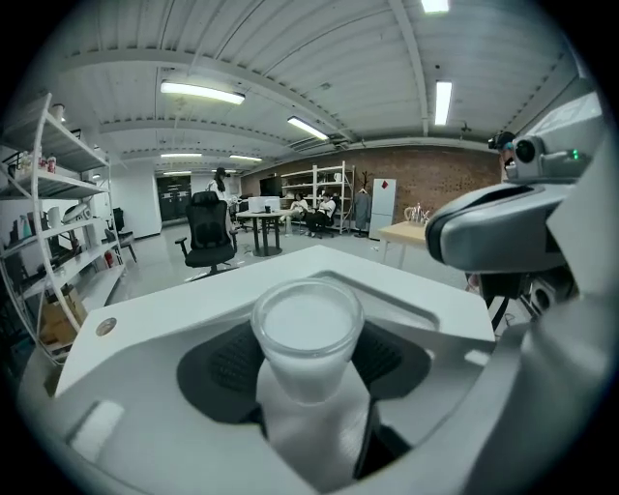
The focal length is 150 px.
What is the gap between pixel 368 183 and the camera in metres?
2.73

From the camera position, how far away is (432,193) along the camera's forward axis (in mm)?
2047

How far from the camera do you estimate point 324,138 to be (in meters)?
2.23

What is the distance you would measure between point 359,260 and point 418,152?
3042 mm

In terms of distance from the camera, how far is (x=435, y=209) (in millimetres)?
2078

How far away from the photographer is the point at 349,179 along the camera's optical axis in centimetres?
293.0

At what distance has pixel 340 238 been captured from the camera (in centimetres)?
264.5

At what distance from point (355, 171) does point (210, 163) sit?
4424 millimetres

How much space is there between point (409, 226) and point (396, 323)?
99.9cm

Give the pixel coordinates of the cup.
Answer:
(308, 334)

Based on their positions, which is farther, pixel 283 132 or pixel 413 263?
pixel 283 132

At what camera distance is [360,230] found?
9.729ft

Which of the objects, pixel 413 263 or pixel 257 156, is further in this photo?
pixel 257 156

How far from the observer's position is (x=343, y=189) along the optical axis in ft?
9.00

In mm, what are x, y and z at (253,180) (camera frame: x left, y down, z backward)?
(1791, -2150, -4319)

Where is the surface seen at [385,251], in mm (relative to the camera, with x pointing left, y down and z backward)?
(-425, 29, -763)

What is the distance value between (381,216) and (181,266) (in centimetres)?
311.1

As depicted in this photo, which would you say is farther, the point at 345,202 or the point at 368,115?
the point at 345,202
